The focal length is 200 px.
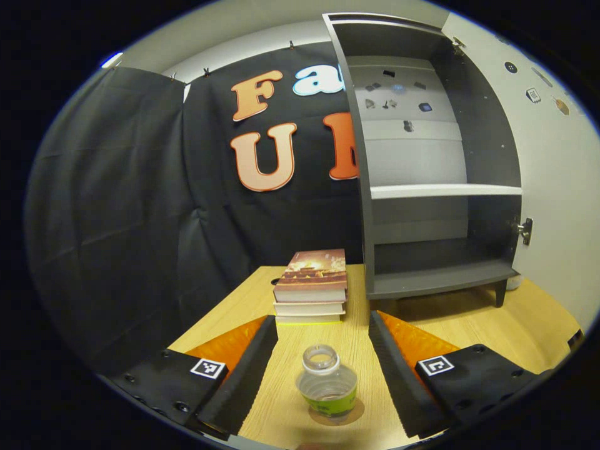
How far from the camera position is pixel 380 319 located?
4.64 inches

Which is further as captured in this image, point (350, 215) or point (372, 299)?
point (350, 215)

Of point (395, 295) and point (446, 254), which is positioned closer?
point (395, 295)

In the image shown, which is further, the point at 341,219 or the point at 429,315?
the point at 341,219

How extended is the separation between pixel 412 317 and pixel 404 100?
742 mm

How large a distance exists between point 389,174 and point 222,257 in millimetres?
850

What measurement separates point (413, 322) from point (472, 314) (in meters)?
0.162

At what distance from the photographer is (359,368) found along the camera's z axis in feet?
0.863

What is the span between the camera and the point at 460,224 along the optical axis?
479 millimetres

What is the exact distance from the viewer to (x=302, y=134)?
2.427ft

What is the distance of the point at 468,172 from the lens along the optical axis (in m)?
0.442

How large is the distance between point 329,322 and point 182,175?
3.187 feet

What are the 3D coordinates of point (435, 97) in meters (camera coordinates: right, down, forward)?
(0.451, -0.515, 0.431)

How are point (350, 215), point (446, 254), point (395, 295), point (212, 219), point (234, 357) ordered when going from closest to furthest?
point (234, 357) → point (395, 295) → point (446, 254) → point (350, 215) → point (212, 219)

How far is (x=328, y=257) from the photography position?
0.597 meters

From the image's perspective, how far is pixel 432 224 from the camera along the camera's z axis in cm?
50.6

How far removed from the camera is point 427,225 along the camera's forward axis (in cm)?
51.2

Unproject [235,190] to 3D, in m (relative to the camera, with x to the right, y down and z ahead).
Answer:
(-0.301, -0.181, 0.877)

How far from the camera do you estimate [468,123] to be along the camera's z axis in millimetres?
359

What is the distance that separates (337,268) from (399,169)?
38.5 cm

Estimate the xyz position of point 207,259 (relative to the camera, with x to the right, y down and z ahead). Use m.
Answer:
(-0.462, 0.187, 0.901)

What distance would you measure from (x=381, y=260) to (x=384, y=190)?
0.756 ft

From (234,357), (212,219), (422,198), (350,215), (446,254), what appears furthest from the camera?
(212,219)
